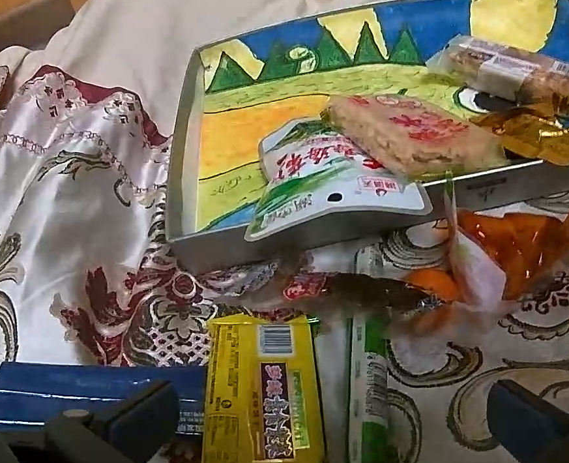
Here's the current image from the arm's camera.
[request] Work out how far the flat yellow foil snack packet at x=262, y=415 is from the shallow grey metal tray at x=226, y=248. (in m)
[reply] ~0.112 meters
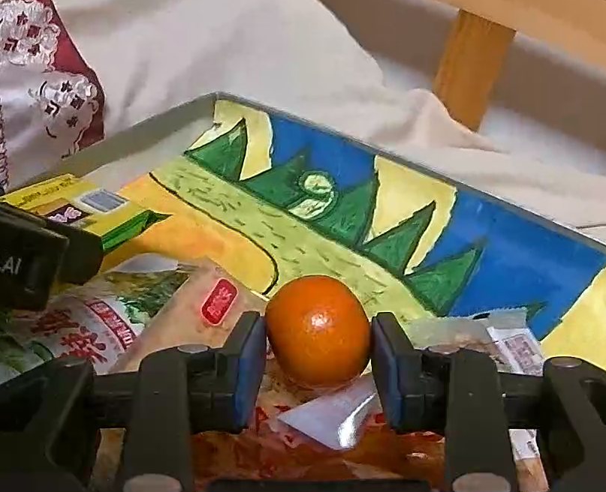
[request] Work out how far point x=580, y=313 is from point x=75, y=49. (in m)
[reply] ~0.358 meters
